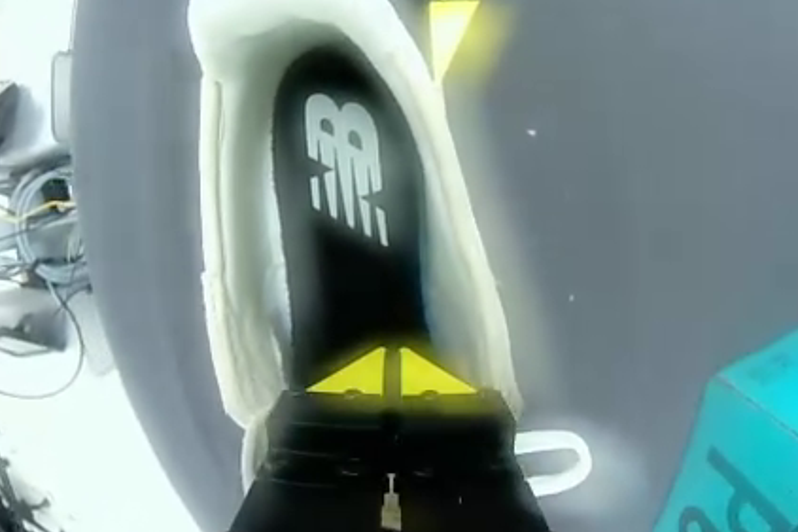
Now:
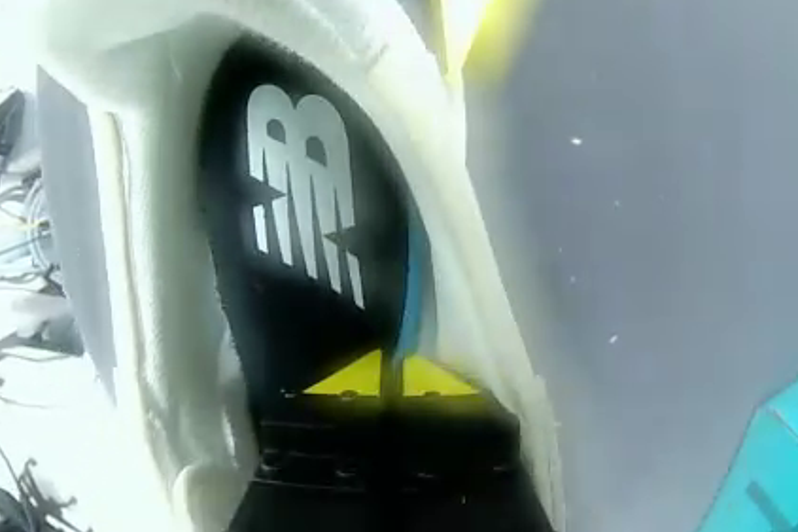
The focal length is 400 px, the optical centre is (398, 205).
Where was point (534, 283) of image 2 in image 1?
[498, 248]
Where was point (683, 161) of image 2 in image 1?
[621, 156]
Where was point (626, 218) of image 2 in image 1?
[573, 200]
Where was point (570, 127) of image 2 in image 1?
[526, 127]
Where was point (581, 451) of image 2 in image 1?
[546, 407]
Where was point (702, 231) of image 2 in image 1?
[640, 214]
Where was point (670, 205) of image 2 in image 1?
[610, 191]
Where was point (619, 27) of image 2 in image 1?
[568, 52]
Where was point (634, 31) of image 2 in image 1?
[581, 54]
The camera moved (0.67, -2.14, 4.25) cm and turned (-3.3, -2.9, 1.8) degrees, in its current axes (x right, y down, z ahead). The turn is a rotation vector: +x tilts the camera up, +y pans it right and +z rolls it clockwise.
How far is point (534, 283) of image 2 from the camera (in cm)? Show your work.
Same point in image 1: (498, 248)
Lens distortion: too large to triangulate
Depth ≈ 14.5 cm
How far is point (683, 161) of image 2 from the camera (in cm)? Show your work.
Same point in image 1: (621, 156)
Lens distortion: too large to triangulate
Depth ≈ 13.3 cm
